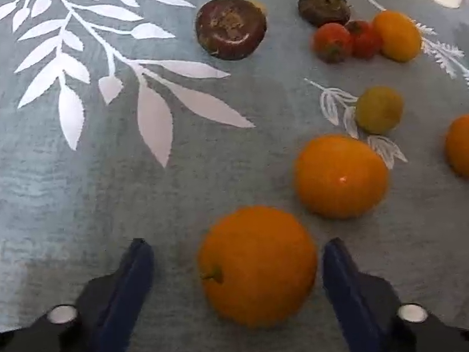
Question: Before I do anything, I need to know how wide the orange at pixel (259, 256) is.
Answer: Roughly 3.7 cm

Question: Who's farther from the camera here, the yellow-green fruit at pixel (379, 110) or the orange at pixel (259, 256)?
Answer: The yellow-green fruit

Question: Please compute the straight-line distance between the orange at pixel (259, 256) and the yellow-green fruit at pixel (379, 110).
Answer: Roughly 12.2 cm

